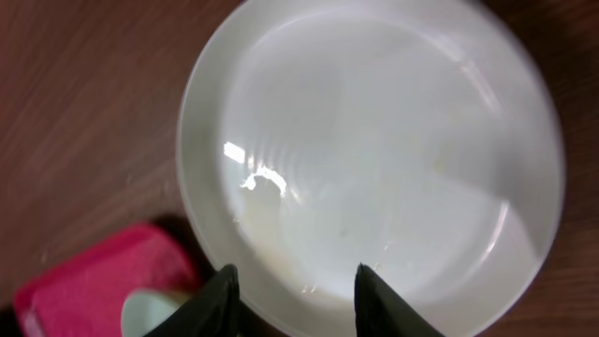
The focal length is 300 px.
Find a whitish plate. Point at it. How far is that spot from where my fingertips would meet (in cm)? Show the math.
Where the fingertips would meet: at (296, 278), depth ≈ 9.5 cm
Whitish plate: at (371, 141), depth ≈ 14.5 cm
Ahead = object depth − fingertip depth = 14.5 − 9.5 = 5.0 cm
Right of the fingertips ≈ 3.6 cm
Down from the fingertips ≈ -4.7 cm
Distance = √(ahead² + right² + down²) = √(5.0² + 3.6² + (-4.7)²) = 7.7 cm
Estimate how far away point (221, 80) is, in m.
0.170
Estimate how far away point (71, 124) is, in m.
0.276
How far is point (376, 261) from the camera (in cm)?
15.7
